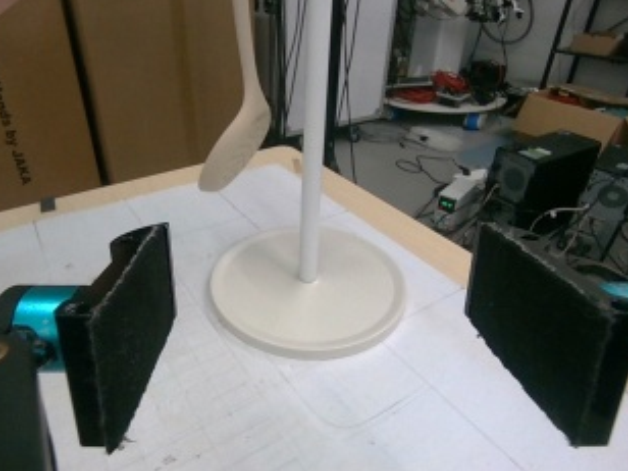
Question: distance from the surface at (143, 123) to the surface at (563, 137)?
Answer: Roughly 1.7 metres in a straight line.

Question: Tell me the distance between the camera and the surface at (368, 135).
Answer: Maybe 2.9 metres.

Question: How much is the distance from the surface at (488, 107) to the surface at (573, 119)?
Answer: 0.7 metres or so.

